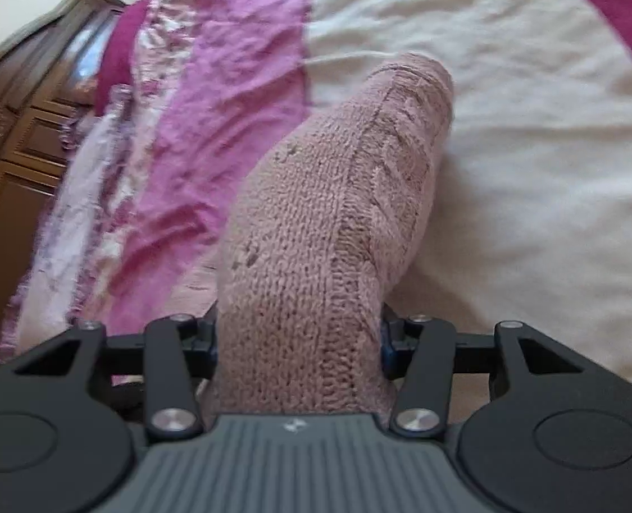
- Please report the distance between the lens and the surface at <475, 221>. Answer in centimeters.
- Approximately 22.5 cm.
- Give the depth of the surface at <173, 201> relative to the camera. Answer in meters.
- 0.582 m from the camera.
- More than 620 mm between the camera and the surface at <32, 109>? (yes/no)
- yes
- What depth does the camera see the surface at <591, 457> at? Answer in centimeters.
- Approximately 4.6 cm.
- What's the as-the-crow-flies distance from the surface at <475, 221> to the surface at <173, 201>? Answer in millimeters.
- Around 470 mm.
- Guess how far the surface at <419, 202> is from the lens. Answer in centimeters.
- It's roughly 15.1 cm from the lens.
